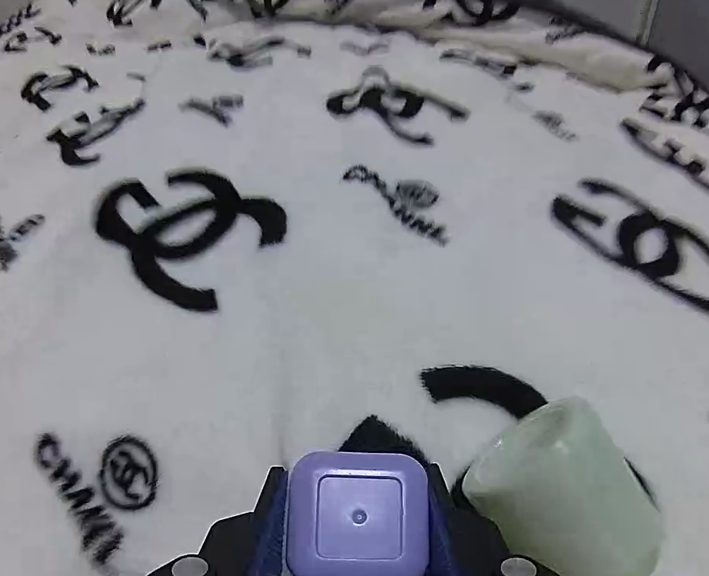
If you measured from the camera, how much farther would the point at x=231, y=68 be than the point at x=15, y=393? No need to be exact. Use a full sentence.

From the viewpoint, the point at x=231, y=68 is farther than the point at x=15, y=393 by approximately 10 in.

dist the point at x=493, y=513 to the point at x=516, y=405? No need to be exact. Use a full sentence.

Measured point to point, the point at x=493, y=513 and the point at x=516, y=405 are 2 in apart.

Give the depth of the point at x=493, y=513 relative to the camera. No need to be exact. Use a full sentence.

The point at x=493, y=513 lies at roughly 4 in from the camera.

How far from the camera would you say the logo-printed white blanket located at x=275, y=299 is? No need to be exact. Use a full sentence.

The distance from the camera to the logo-printed white blanket located at x=275, y=299 is 7 in.

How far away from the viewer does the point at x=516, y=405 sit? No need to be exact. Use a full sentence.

The point at x=516, y=405 is at a depth of 6 in.

